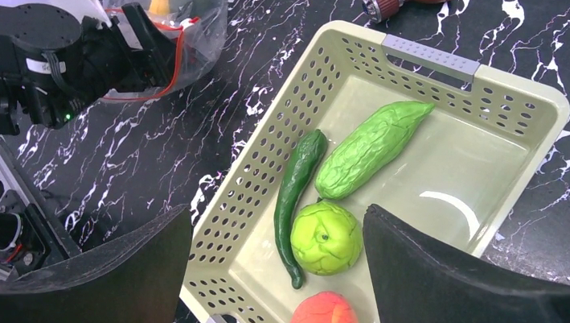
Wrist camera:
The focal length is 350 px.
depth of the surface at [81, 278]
2.8 inches
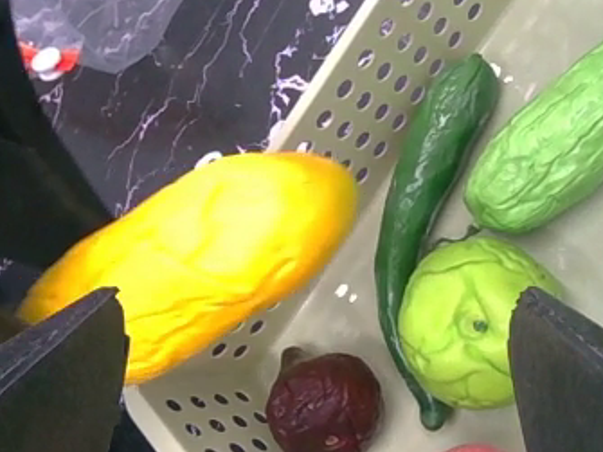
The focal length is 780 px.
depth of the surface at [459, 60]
13.3 inches
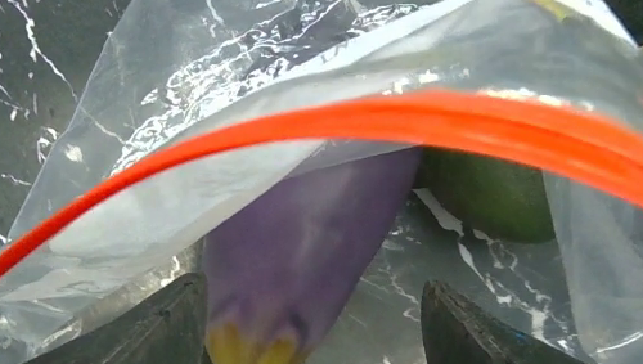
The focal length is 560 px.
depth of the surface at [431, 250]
10.3 inches
